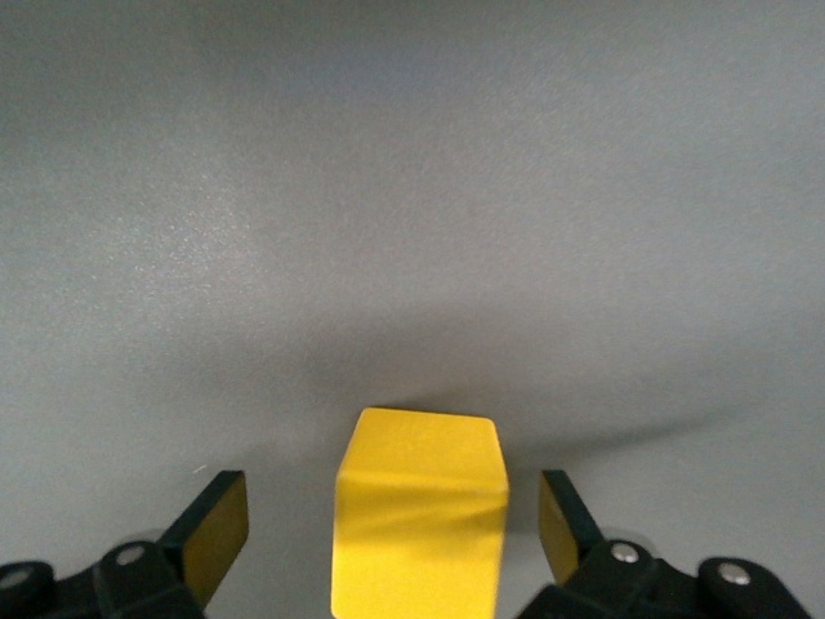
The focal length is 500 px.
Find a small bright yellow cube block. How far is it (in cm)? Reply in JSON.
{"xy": [422, 489], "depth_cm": 13.4}
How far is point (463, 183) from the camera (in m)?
0.17
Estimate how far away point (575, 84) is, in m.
0.16
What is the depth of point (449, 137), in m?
0.17
